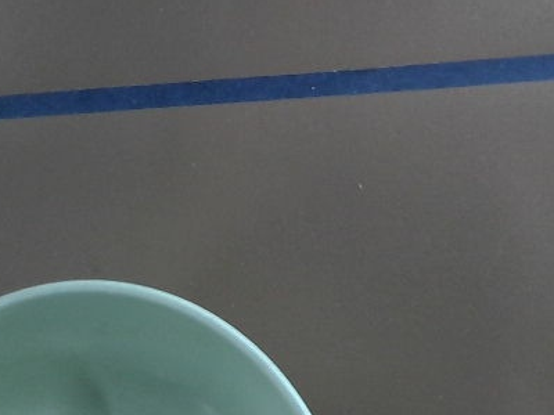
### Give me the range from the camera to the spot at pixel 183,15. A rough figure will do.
approx. 0.26 m

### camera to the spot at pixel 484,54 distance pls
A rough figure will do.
approx. 0.23 m

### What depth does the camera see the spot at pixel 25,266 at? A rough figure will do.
approx. 0.25 m

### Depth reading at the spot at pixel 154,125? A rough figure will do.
approx. 0.25 m

